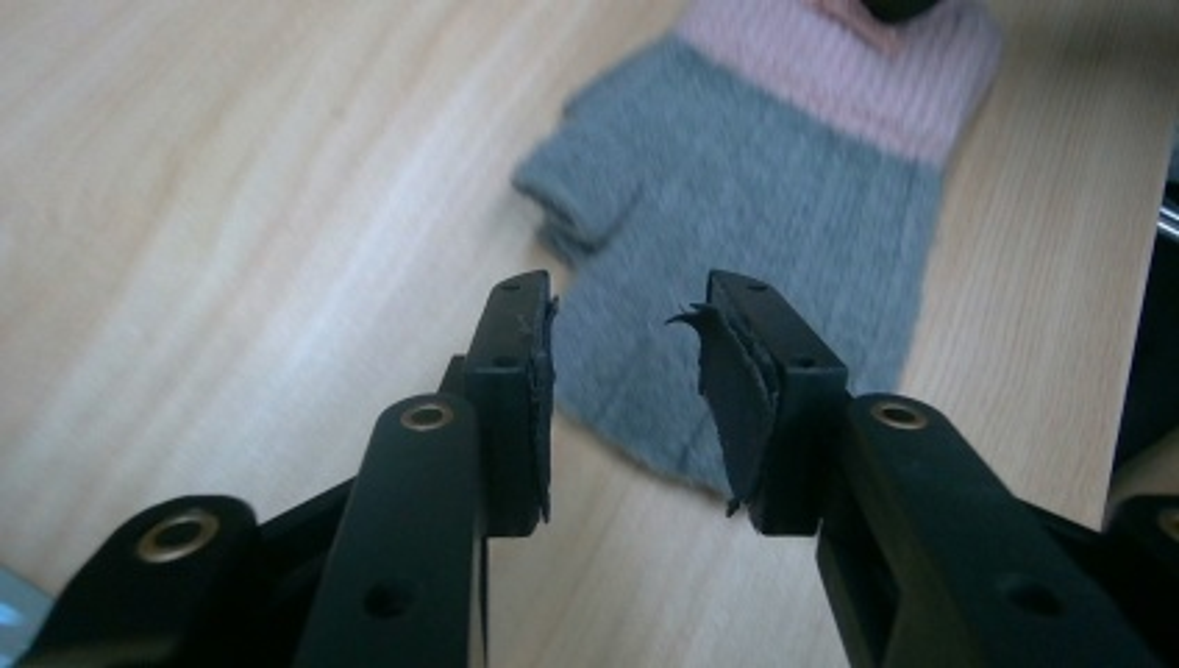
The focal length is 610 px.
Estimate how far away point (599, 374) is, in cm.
15.0
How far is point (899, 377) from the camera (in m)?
0.160
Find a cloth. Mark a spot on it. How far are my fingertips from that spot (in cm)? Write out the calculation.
Where the fingertips would meet: pixel (616, 308), depth ≈ 10.8 cm
Cloth: pixel (743, 157), depth ≈ 17.7 cm
Forward = object depth − fingertip depth = 17.7 − 10.8 = 6.9 cm
Right of the fingertips ≈ 4.0 cm
Down from the fingertips ≈ -4.7 cm
Straight-line distance = √(forward² + right² + down²) = √(6.9² + 4.0² + (-4.7)²) = 9.3 cm
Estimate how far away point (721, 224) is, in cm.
16.8
